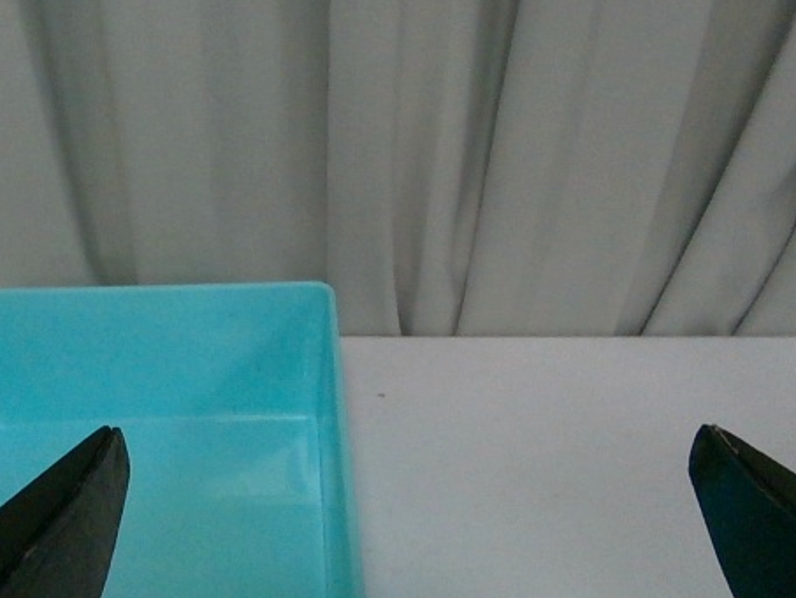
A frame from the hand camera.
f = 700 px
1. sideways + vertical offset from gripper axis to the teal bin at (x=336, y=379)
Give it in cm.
0.8cm left; 15.1cm down.
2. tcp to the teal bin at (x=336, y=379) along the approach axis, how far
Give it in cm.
20.9cm.
